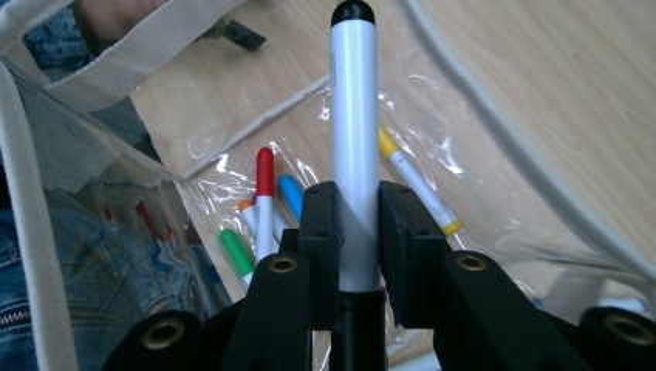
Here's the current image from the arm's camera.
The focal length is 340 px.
the depth at pixel x=262, y=125 in inches?

About 13.4 in.

Can you tell how far pixel x=636, y=296 is from the camera in inches?

About 11.1 in.

How far does the camera sit from pixel x=571, y=206 in inches?

About 4.1 in.

What's the depth to pixel x=438, y=246 in inches?

About 3.0 in.

